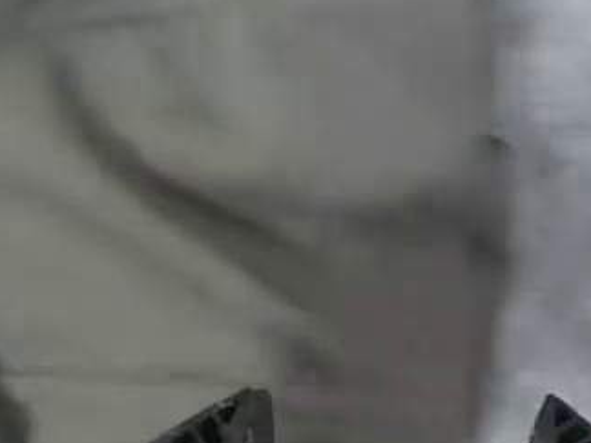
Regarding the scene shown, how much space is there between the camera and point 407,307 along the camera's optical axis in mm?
177

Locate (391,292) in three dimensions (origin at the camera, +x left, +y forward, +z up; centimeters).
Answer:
(-2.1, 17.6, -1.5)

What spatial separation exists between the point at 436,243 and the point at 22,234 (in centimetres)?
8.5

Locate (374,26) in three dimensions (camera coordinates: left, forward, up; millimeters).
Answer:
(-17, 173, 40)

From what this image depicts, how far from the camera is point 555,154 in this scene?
6.92 inches

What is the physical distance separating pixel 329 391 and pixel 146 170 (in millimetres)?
61

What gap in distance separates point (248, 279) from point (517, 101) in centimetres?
6.8

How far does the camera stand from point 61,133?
6.43 inches

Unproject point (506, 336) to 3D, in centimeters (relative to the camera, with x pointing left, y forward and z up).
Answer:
(-4.6, 17.8, -2.5)

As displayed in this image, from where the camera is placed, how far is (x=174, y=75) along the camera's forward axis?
0.165m

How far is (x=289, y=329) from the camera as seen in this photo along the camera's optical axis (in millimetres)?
175

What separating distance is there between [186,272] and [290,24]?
2.17 inches

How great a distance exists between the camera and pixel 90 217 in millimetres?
165

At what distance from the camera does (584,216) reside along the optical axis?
177mm

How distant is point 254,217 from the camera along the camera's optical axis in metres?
0.170

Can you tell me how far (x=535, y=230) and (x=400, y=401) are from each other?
0.048 metres

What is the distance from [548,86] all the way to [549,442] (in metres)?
0.087

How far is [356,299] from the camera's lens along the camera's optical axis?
0.578 ft
